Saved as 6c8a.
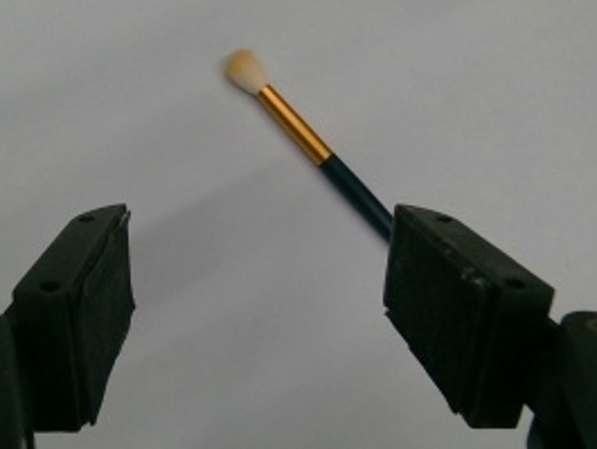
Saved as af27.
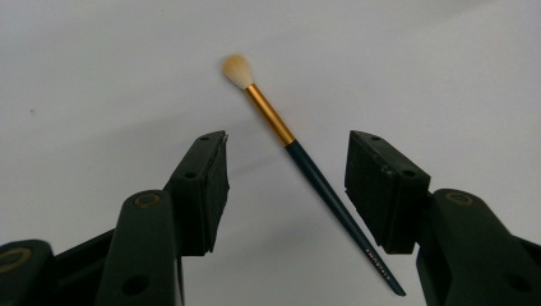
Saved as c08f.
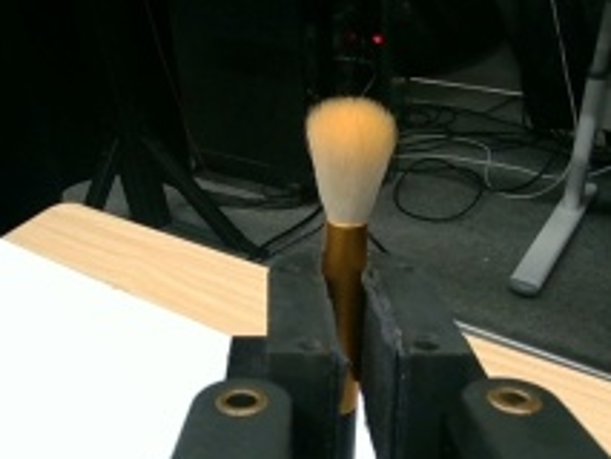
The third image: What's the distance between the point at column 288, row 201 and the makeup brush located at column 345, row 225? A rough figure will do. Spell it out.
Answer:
One thousand seven hundred fifty-seven millimetres
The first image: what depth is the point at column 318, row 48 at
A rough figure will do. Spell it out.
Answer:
One hundred ninety-nine millimetres
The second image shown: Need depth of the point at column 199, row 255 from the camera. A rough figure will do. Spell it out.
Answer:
Eighty millimetres
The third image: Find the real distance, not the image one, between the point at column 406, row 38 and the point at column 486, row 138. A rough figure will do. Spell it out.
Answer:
Four hundred seventy-one millimetres
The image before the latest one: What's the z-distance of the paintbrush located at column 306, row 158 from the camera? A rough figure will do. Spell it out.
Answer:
One hundred forty-seven millimetres
